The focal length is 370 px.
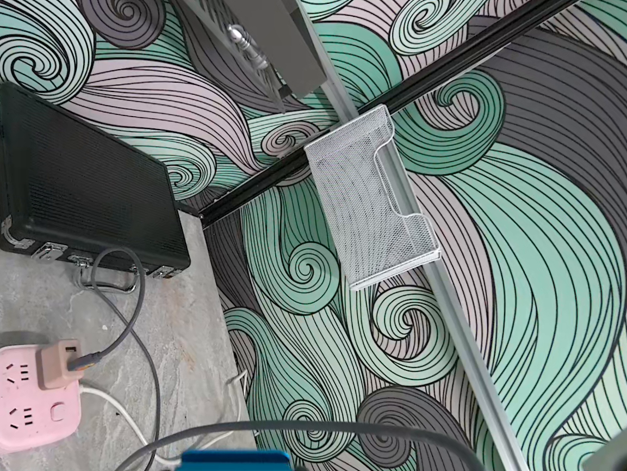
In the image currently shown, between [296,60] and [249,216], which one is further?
[249,216]

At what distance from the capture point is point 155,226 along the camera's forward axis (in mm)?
558

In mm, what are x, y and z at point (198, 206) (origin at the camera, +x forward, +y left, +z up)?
(860, 281, 67)

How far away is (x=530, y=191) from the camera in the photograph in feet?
2.246

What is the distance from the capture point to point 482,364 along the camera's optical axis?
2.069 feet

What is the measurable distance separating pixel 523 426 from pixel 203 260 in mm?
612

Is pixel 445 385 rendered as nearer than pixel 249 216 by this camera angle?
Yes

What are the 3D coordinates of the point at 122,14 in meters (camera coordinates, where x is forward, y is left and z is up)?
(0.438, 0.238, 0.255)

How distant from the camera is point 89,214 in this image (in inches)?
17.39

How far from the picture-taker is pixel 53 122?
1.468 feet

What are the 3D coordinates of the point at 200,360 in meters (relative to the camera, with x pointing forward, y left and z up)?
(0.621, 0.205, -0.213)

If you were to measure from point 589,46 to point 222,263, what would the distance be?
724mm

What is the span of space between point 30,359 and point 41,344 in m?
0.020

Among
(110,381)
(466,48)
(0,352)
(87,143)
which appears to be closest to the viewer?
(0,352)

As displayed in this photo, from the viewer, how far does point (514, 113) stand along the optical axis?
0.715m

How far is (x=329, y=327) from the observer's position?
2.439 feet

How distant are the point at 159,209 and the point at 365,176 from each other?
364 millimetres

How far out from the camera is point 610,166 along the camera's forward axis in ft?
2.162

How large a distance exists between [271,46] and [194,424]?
509 millimetres

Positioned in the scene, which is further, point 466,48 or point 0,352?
point 466,48

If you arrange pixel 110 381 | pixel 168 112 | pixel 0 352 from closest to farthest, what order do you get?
pixel 0 352 < pixel 110 381 < pixel 168 112

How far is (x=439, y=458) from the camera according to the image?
0.643 metres

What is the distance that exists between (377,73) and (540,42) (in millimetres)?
251
